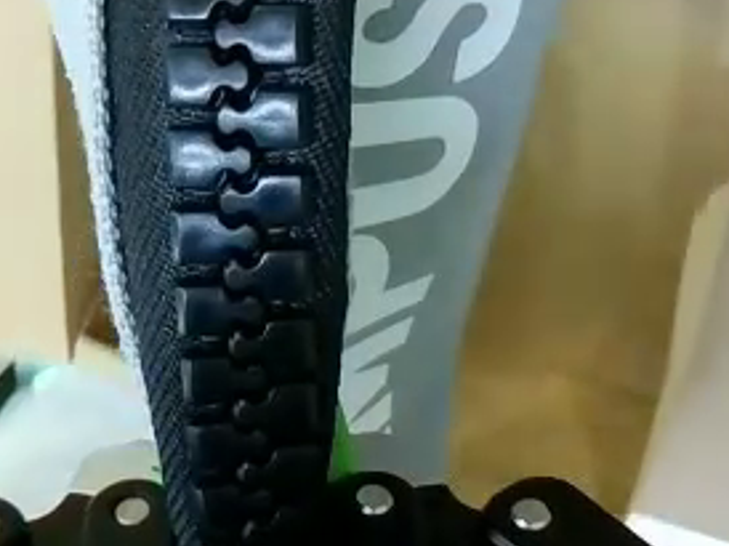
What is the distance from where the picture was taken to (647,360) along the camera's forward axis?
0.317m

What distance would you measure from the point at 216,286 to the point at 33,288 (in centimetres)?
23.3

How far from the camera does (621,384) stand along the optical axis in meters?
0.325

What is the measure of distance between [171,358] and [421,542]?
0.117 ft

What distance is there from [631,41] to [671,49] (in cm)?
1.2

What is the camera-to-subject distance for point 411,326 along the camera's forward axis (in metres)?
0.153

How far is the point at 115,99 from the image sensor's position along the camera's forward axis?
0.086m

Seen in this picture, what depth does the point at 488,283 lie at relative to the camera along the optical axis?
0.333 meters

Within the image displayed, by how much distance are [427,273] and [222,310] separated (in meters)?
0.063

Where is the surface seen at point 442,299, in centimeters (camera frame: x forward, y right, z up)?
(15.5, 1.3, -0.4)

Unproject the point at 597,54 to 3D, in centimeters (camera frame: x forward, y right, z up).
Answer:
(28.6, 7.2, 6.4)

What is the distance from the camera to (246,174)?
0.086m

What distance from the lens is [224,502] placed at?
10.0cm

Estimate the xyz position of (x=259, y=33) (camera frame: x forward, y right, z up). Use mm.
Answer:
(82, -9, 21)

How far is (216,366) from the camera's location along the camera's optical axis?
0.308 feet

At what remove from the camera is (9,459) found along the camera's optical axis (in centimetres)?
51.8

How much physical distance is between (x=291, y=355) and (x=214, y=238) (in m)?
0.015
